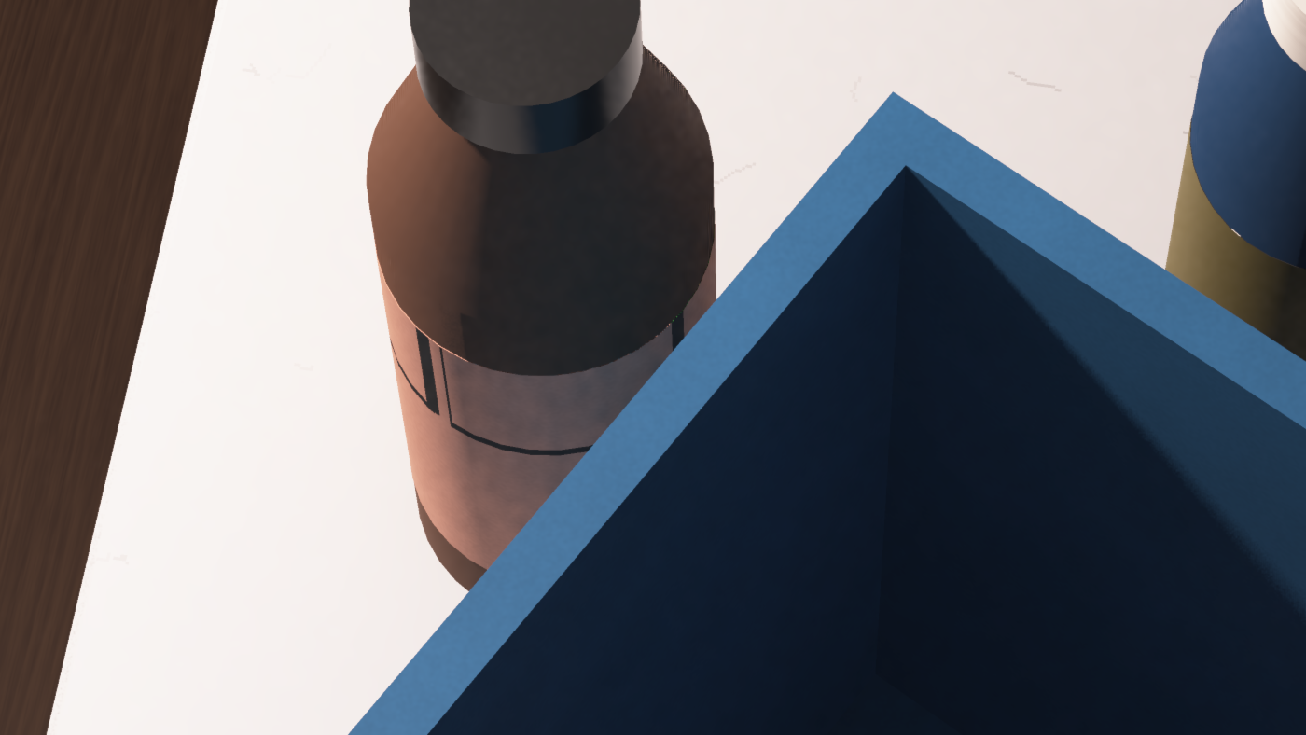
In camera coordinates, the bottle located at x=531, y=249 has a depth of 24.7 inches.
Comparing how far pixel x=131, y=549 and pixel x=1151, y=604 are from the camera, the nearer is pixel x=1151, y=604.
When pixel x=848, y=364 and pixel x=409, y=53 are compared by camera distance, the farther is pixel x=409, y=53.
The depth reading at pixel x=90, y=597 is 29.0 inches.
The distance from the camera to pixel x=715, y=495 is 23.1 inches.
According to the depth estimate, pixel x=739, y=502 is 23.6 inches from the camera.
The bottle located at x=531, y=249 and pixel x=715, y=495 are 2.2 inches apart.
